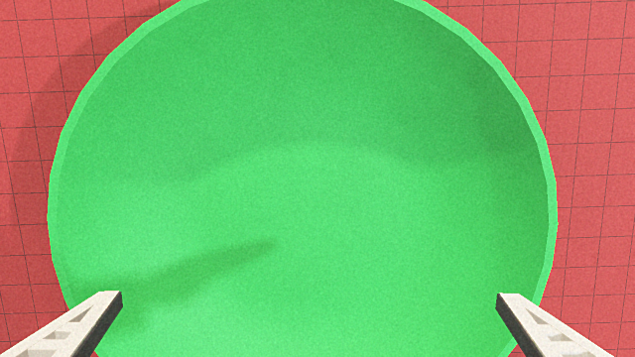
point (149, 242) horizontal side vs hand: left
point (411, 188) side relative to gripper (left/right): right
the bowl at (303, 184) position wrt fingertips (cm): left by 0.3, up by 0.6, forward by 7.6
